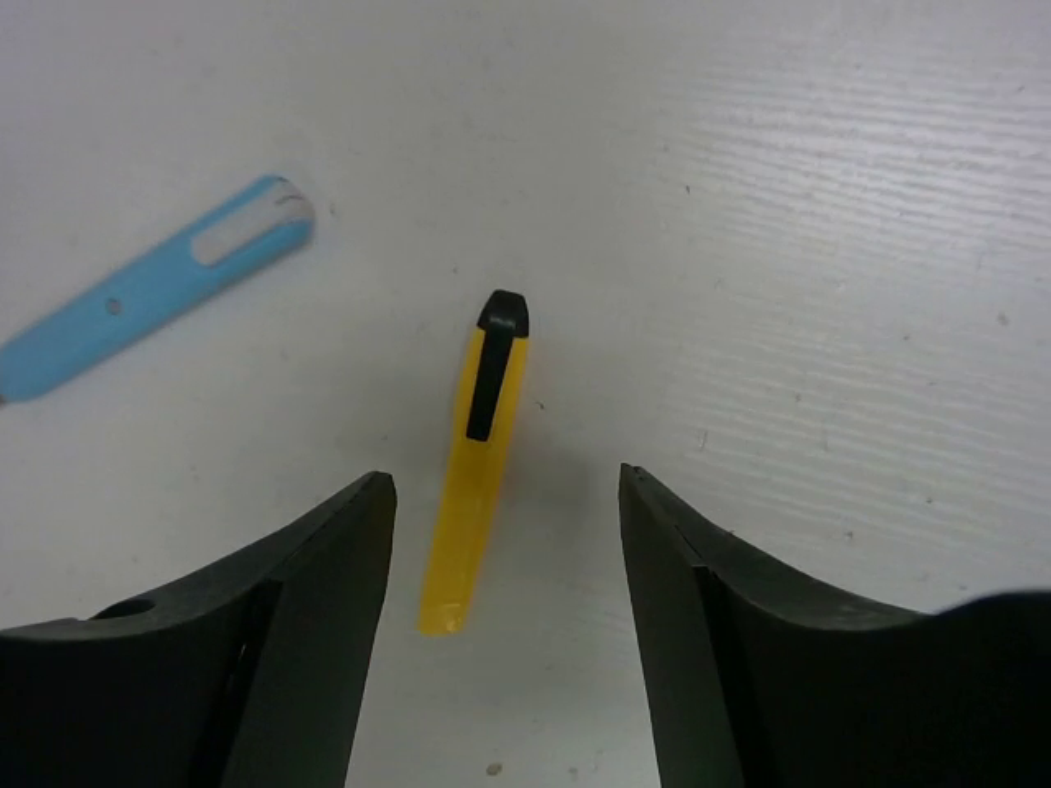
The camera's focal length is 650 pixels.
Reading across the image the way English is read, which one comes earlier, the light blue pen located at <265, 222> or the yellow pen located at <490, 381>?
The light blue pen

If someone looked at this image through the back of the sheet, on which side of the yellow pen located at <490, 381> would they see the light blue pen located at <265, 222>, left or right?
Right

